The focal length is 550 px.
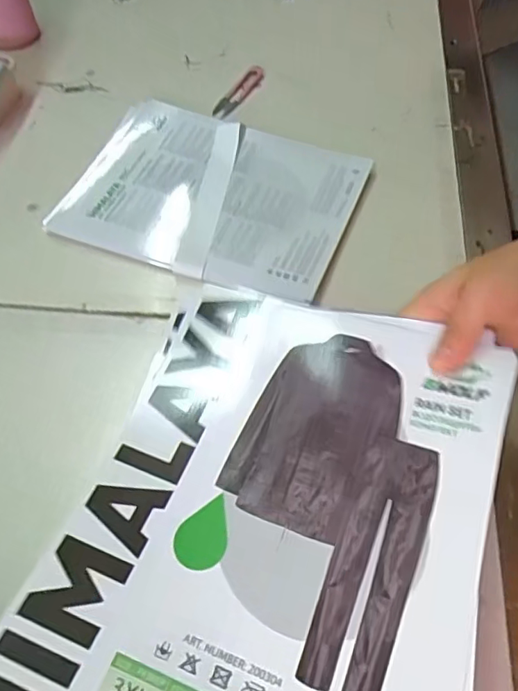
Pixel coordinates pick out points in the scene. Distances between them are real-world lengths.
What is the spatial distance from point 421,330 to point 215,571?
0.608 ft

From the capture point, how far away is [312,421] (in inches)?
12.97

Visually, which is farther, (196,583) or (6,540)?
(6,540)

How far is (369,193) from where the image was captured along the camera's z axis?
60.9cm

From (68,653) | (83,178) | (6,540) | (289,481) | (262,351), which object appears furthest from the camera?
(83,178)

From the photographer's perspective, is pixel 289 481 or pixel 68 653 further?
pixel 289 481

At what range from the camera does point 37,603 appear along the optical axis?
0.284m

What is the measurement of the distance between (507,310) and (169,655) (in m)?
0.261

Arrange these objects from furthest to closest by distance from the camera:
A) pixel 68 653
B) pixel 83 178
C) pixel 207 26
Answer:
pixel 207 26
pixel 83 178
pixel 68 653

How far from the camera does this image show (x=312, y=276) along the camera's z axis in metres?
0.536

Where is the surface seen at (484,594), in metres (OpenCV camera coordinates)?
(0.168, 0.185, 0.409)

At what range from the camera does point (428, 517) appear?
292 mm

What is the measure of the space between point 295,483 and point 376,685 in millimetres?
104

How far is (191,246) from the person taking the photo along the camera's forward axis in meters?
0.563

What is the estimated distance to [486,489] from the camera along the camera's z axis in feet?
0.948

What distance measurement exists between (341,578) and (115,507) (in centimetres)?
12.9

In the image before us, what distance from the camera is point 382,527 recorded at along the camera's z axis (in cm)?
29.3

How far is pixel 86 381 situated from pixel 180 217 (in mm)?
199

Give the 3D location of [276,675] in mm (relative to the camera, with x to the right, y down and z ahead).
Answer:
(9, 159, 270)

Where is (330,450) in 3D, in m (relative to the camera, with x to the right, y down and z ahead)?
(0.042, 0.061, 0.320)

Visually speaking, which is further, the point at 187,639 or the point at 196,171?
the point at 196,171

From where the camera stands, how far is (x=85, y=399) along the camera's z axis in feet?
1.624

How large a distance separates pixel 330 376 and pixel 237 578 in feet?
0.413
